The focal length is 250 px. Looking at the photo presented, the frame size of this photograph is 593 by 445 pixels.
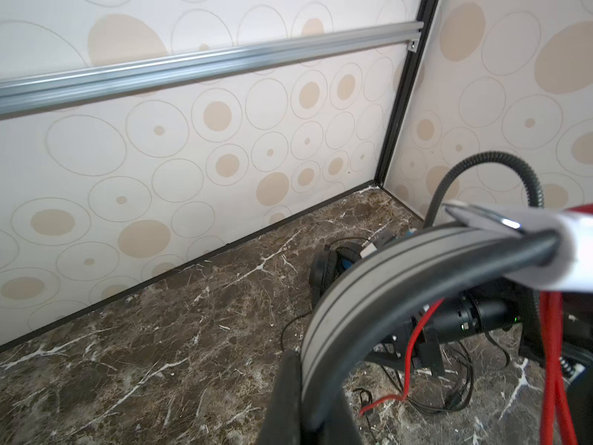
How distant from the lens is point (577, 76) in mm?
435

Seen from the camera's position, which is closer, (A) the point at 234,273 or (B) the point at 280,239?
(A) the point at 234,273

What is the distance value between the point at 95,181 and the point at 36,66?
176 millimetres

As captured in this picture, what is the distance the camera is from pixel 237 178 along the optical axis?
24.80 inches

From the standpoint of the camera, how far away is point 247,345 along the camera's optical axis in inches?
20.75

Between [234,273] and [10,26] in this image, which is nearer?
[10,26]

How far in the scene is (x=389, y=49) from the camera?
0.627m

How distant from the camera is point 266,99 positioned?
1.788 ft

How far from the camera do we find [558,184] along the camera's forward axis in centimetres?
51.0

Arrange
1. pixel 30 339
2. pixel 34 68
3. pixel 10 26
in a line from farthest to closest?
pixel 30 339, pixel 34 68, pixel 10 26

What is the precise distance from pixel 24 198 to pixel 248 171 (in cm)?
39.9

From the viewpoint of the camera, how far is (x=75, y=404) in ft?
1.527

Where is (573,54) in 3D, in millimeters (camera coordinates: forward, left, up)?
(430, -500, 284)

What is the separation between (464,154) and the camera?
65.3 centimetres

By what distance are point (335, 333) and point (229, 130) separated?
0.548 m

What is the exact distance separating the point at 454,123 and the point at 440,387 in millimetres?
591

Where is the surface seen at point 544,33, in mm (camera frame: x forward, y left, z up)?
(452, -469, 333)

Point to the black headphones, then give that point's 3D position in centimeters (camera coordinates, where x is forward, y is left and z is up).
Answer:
[328,266], at (54.2, -7.0, -8.9)
